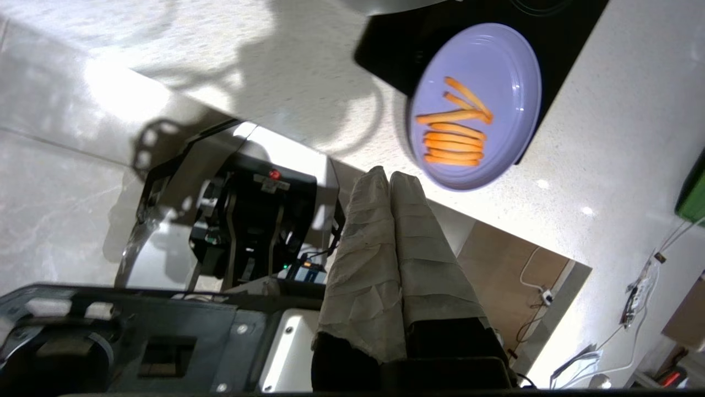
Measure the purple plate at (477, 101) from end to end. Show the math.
Real size ~ 19.6 cm
Edge pixels: (443, 185), (509, 27)
Apparent size = sqrt((509 - 443)**2 + (185 - 27)**2) = 171 px
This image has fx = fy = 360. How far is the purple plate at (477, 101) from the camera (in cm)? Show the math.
Distance = focal length * real size / apparent size = 360 * 19.6 / 171 = 41.3 cm
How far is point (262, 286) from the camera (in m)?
0.609
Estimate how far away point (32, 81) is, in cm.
90.1
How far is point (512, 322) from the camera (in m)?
2.159
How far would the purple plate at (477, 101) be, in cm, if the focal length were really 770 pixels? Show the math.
Distance = focal length * real size / apparent size = 770 * 19.6 / 171 = 88.3 cm
